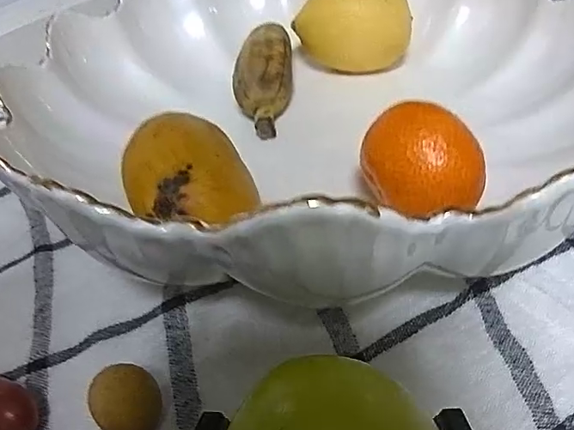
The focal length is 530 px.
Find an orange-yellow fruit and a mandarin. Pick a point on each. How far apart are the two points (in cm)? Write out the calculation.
Orange-yellow fruit: at (186, 171), depth: about 15.1 cm
Mandarin: at (422, 162), depth: about 16.3 cm
Gap in the image plane: about 7.2 cm
Depth gap = 16.3 - 15.1 = 1.2 cm
Straight-line distance = sqrt(gap in the image plane^2 + depth gap^2) = sqrt(7.2^2 + 1.2^2) = 7.3 cm
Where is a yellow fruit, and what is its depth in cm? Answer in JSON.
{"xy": [353, 25], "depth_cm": 25.3}
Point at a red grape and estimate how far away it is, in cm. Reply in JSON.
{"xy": [3, 404], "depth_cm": 13.8}
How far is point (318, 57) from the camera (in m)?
0.273
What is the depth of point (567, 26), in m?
0.230
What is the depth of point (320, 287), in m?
0.137
